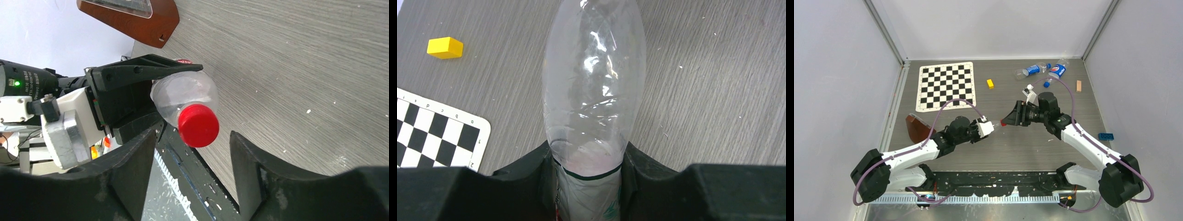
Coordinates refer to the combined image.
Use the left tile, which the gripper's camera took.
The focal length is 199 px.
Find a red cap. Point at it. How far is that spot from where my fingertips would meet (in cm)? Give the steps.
Where the fingertips would meet: pixel (191, 133), depth ≈ 14.9 cm
Red cap: pixel (198, 126), depth ≈ 14.9 cm
Ahead = object depth - fingertip depth = 14.9 - 14.9 = 0.0 cm
Right of the fingertips ≈ 0.5 cm
Down from the fingertips ≈ -0.6 cm
Total distance = sqrt(ahead^2 + right^2 + down^2) = sqrt(0.0^2 + 0.5^2 + (-0.6)^2) = 0.8 cm
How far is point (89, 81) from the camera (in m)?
0.20
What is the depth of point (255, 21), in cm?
30.2
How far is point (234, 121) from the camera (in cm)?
33.6
